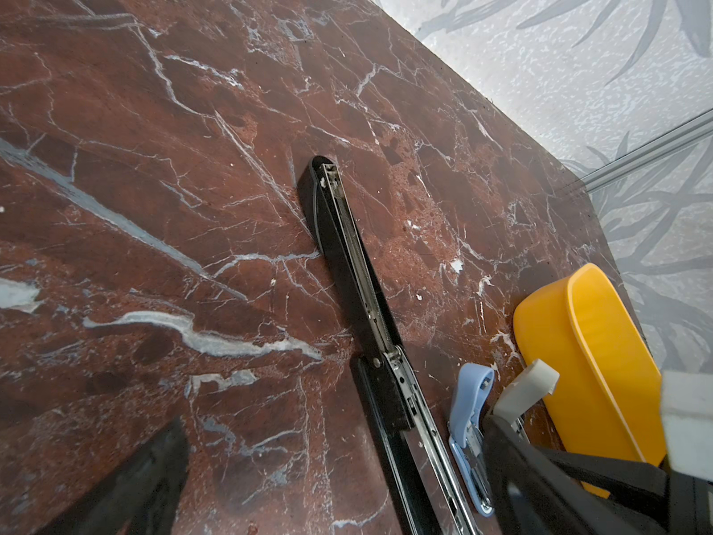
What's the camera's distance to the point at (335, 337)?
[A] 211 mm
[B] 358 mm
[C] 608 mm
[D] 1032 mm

[A]

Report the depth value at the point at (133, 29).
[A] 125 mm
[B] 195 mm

[B]

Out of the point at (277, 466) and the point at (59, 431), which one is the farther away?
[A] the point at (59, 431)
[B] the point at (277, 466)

[B]

